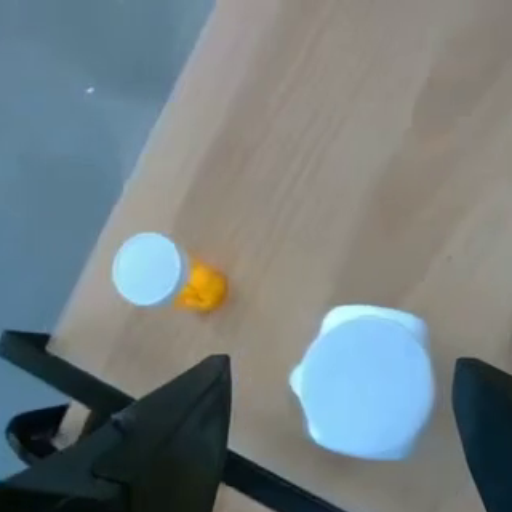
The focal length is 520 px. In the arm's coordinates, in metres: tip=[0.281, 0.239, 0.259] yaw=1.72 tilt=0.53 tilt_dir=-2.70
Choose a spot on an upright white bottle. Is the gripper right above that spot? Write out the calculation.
Upright white bottle: pixel (365, 381)
Going straight down, the gripper lands at: (364, 381)
Error right in the picture: about 0.001 m
Error up in the picture: about 0.000 m
Picture right, in the arm's axes = (cos(yaw), sin(yaw)) = (cos(1.72), sin(1.72)) = (-0.149, 0.989)
Picture up, in the arm's axes = (-sin(yaw), cos(yaw)) = (-0.989, -0.149)
Move = error right * picture right + error up * picture up = 0.001 * (-0.149, 0.989) + 0.000 * (-0.989, -0.149) = (0.000, 0.001) m
New position = tip + move = (0.281, 0.239) + (0.000, 0.001) = (0.281, 0.240) m
Length of the move = sqrt(0.000^2 + 0.001^2) = 0.001 m
Lined up (within 0.02 m)? 0.001 < 0.02, so yes
